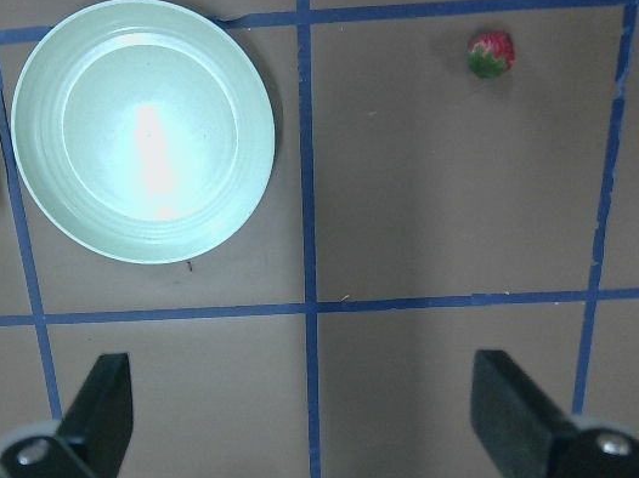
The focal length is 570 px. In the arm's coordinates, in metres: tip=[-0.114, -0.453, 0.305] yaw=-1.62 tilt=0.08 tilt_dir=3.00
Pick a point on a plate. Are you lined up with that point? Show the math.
Plate: at (143, 124)
Spot straight below the gripper: (285, 165)
Offset right in the image ≈ -0.109 m
Offset up in the image ≈ 0.035 m
Image right, in the arm's axes = (cos(yaw), sin(yaw)) = (cos(-1.62), sin(-1.62)) = (-0.049, -0.999)
Image up, in the arm's axes = (-sin(yaw), cos(yaw)) = (0.999, -0.049)
Move = offset right * image right + offset up * image up = -0.109 * (-0.049, -0.999) + 0.035 * (0.999, -0.049) = (0.040, 0.107) m
Target = tip + move = (-0.114, -0.453) + (0.040, 0.107) = (-0.074, -0.346) m
Length of the move = sqrt(0.040^2 + 0.107^2) = 0.114 m
Lined up (within 0.02 m)? 0.114 >= 0.02, so no
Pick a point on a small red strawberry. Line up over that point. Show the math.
Small red strawberry: at (491, 51)
Spot straight below the gripper: (285, 165)
Offset right in the image ≈ 0.144 m
Offset up in the image ≈ 0.083 m
Image right, in the arm's axes = (cos(yaw), sin(yaw)) = (cos(-1.62), sin(-1.62)) = (-0.049, -0.999)
Image up, in the arm's axes = (-sin(yaw), cos(yaw)) = (0.999, -0.049)
Move = offset right * image right + offset up * image up = 0.144 * (-0.049, -0.999) + 0.083 * (0.999, -0.049) = (0.076, -0.148) m
Target = tip + move = (-0.114, -0.453) + (0.076, -0.148) = (-0.038, -0.601) m
Length of the move = sqrt(0.076^2 + (-0.148)^2) = 0.166 m
Lined up already (within 0.02 m)? 0.166 >= 0.02, so no
